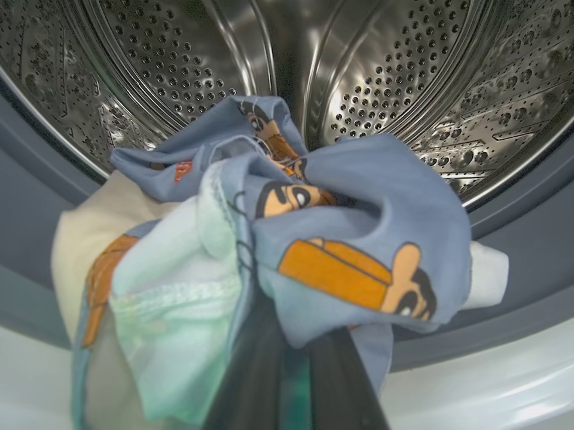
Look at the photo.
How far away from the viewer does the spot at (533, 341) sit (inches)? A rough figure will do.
5 inches
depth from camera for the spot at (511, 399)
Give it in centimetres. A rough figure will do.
15 centimetres
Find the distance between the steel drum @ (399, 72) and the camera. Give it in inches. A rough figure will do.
14 inches
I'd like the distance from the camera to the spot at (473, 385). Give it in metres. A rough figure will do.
0.15 metres
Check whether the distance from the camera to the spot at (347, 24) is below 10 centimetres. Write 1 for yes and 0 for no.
0
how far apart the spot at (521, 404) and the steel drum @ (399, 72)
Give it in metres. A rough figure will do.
0.36 metres
